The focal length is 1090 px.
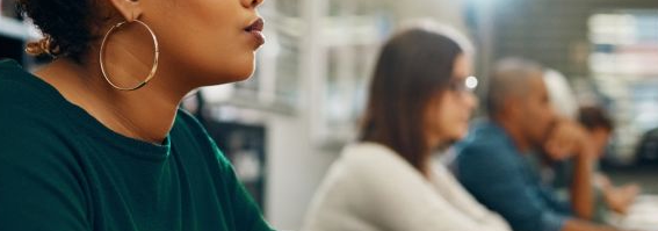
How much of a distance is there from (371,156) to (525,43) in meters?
9.00

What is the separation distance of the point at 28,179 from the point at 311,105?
5516 millimetres

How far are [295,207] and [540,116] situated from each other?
2.67m

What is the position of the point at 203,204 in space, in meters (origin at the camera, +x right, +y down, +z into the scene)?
(-0.13, 0.10, 1.19)

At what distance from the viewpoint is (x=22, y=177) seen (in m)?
0.84

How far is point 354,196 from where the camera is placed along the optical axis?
234cm

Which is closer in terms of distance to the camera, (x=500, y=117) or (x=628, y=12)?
(x=500, y=117)

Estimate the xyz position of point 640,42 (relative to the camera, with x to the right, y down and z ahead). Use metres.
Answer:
(3.14, -0.74, 10.90)

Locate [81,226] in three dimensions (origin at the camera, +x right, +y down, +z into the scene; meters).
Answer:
(-0.19, 0.09, 0.87)

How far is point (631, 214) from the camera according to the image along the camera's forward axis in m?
4.88

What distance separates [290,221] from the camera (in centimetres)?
598

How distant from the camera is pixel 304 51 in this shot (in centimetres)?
621

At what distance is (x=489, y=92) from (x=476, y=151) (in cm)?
40

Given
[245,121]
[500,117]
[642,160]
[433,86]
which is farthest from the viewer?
[642,160]

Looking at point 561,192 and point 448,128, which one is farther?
point 561,192

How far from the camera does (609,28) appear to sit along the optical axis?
11.0 m

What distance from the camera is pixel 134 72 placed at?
3.48 ft

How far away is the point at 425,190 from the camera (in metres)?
2.27

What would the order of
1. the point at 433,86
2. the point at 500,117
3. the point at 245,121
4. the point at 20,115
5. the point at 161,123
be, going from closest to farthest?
the point at 20,115 → the point at 161,123 → the point at 433,86 → the point at 500,117 → the point at 245,121

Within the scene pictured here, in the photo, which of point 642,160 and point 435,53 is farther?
point 642,160

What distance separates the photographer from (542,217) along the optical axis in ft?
10.1

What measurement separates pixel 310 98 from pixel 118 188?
210 inches

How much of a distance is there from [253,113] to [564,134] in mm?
1858
